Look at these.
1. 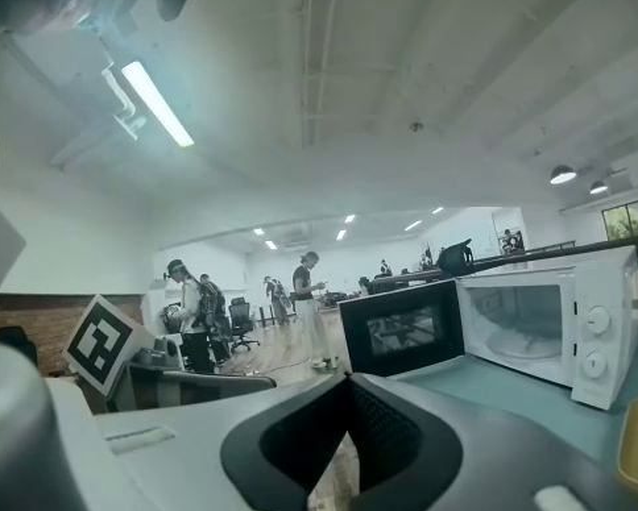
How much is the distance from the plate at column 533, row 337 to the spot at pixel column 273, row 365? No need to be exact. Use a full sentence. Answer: The 3D distance between the plate at column 533, row 337 and the spot at pixel column 273, row 365 comes to 304 cm.
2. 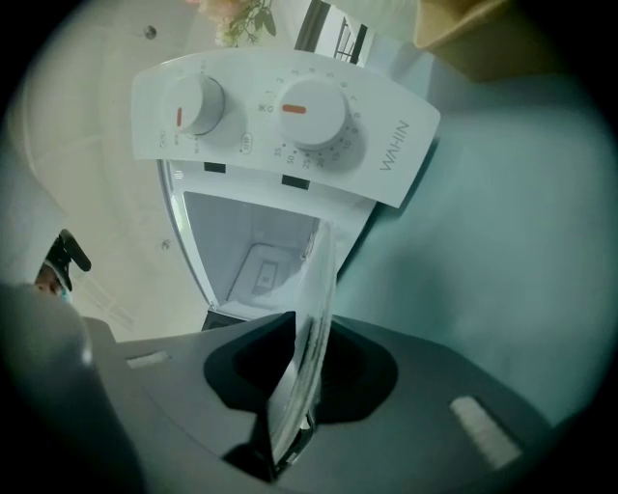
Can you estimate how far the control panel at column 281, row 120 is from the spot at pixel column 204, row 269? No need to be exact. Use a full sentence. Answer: The estimated distance from the control panel at column 281, row 120 to the spot at pixel column 204, row 269 is 24 cm.
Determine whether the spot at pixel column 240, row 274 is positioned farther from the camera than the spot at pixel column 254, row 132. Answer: yep
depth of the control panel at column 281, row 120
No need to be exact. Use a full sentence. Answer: In this image, the depth of the control panel at column 281, row 120 is roughly 6 cm.
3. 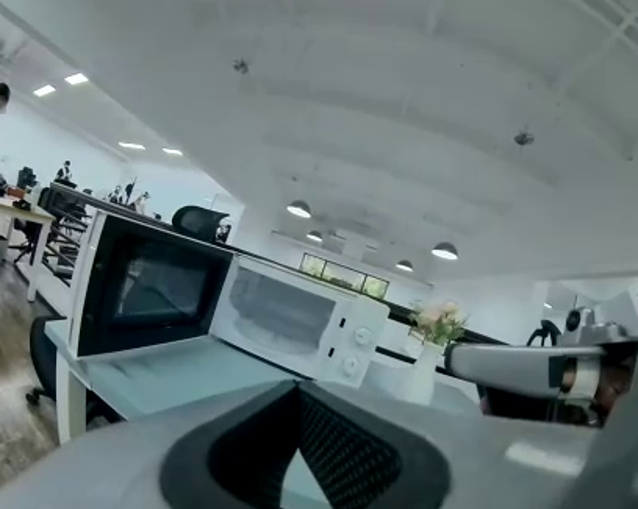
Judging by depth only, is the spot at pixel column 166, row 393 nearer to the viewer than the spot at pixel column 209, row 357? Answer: yep
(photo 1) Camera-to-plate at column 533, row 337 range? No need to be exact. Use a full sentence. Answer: The plate at column 533, row 337 appears at a camera distance of 32 cm.
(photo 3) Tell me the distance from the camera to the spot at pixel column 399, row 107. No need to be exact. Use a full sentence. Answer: The picture puts the spot at pixel column 399, row 107 at a depth of 269 cm.
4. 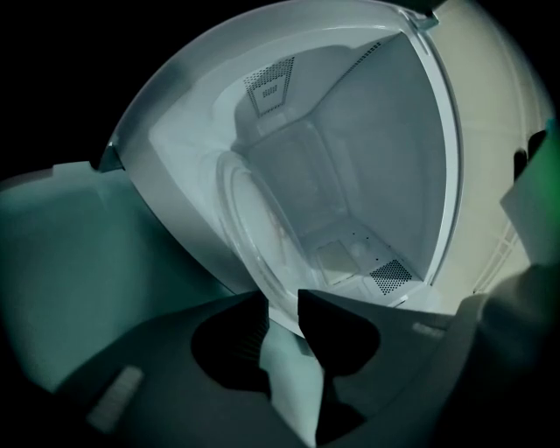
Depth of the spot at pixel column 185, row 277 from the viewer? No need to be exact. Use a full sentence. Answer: Seen from the camera, the spot at pixel column 185, row 277 lies at a depth of 8 cm.
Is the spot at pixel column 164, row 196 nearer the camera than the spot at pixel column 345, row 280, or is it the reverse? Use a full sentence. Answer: In the depth comparison of the spot at pixel column 164, row 196 and the spot at pixel column 345, row 280, the closer one is the spot at pixel column 164, row 196.
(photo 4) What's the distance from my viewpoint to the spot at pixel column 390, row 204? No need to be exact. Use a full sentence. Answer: The spot at pixel column 390, row 204 lies at roughly 16 cm from the camera.
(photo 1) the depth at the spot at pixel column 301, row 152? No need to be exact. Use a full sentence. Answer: From the lens, the spot at pixel column 301, row 152 is about 286 cm away.
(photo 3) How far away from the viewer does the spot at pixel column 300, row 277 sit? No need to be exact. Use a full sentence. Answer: The camera depth at the spot at pixel column 300, row 277 is 57 cm.
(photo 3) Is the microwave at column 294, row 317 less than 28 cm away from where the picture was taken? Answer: nope
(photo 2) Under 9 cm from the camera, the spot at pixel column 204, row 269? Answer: nope
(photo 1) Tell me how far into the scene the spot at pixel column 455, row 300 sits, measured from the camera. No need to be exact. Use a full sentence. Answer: Looking through the camera, the spot at pixel column 455, row 300 is about 47 cm away.
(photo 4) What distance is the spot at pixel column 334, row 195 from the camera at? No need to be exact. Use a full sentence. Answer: The picture puts the spot at pixel column 334, row 195 at a depth of 33 cm.
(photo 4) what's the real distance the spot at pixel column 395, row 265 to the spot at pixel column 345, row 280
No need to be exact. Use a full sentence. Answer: Taking depth into account, the spot at pixel column 395, row 265 and the spot at pixel column 345, row 280 are 9 cm apart.
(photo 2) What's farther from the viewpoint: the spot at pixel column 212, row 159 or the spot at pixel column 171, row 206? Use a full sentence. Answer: Comparing the spot at pixel column 171, row 206 and the spot at pixel column 212, row 159, the more distant object is the spot at pixel column 171, row 206.
